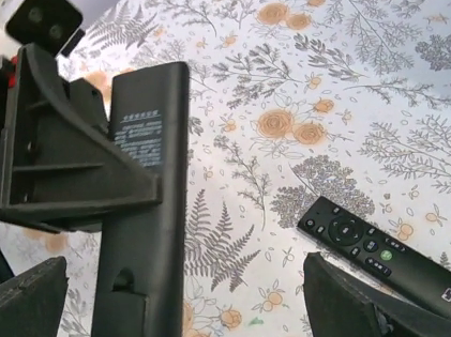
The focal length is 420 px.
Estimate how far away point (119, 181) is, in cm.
20.9
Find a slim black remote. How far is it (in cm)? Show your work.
Position in the image: (427, 284)
Endpoints: (377, 279), (399, 242)
Size in the image = sqrt((399 - 377)^2 + (279 - 242)^2) = 43 px
Actual size: about 3.7 cm
Depth = focal length * actual size / size in the image = 420 * 3.7 / 43 = 36.1 cm
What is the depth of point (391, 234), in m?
0.374
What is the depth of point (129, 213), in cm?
21.0
